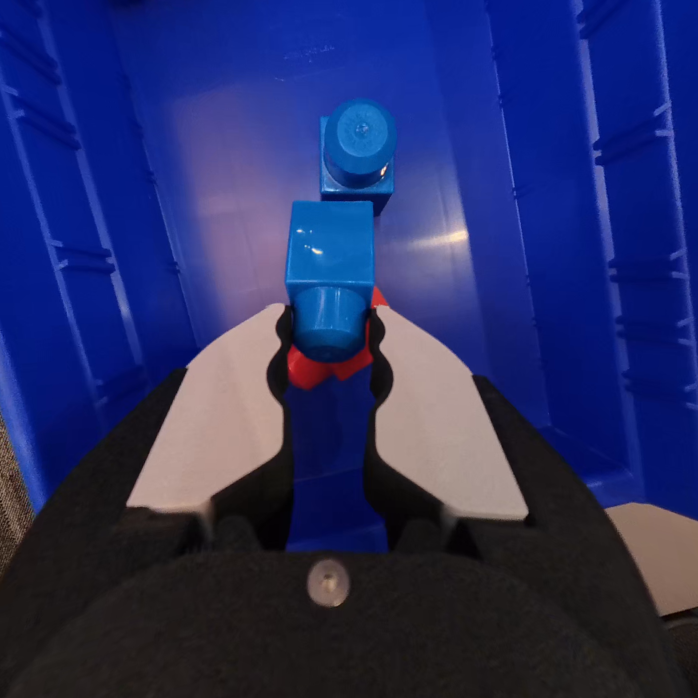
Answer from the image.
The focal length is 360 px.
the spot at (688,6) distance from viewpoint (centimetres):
10
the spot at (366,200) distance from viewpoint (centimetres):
15
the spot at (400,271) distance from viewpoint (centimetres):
19
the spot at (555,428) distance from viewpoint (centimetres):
21
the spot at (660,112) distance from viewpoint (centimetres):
12
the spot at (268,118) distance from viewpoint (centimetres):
17
